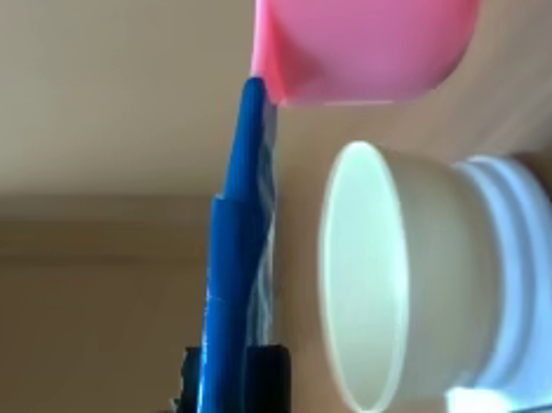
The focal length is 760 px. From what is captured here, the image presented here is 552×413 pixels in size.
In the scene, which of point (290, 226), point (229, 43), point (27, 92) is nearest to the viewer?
point (229, 43)

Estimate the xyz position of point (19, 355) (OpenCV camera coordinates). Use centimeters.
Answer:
(-40.1, 23.2, 118.0)

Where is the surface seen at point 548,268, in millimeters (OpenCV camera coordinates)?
(146, 33, 417)

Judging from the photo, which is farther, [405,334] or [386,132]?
[386,132]

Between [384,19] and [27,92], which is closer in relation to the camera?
[384,19]

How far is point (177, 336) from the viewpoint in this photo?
1216 mm

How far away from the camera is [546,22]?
17.77 inches

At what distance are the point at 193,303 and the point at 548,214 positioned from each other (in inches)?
34.11

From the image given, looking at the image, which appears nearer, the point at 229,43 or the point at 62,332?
the point at 229,43

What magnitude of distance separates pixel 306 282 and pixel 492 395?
1.989ft

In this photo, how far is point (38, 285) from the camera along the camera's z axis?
121.3cm

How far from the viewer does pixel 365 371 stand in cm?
51.4

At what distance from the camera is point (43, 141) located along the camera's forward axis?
1043mm

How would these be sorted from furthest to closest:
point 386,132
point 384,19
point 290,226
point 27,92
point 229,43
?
1. point 290,226
2. point 27,92
3. point 229,43
4. point 386,132
5. point 384,19

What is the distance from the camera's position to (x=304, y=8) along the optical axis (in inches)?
4.85

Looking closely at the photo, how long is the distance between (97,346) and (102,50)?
54.3 centimetres

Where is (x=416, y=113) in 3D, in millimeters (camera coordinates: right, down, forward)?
(120, -80, 658)

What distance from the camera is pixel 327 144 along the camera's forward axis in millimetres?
966

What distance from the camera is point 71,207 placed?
1.25 metres

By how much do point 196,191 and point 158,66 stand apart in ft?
1.35

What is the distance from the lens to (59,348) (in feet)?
3.91

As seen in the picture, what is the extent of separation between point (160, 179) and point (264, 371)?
3.726ft

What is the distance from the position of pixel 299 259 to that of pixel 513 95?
2.192ft
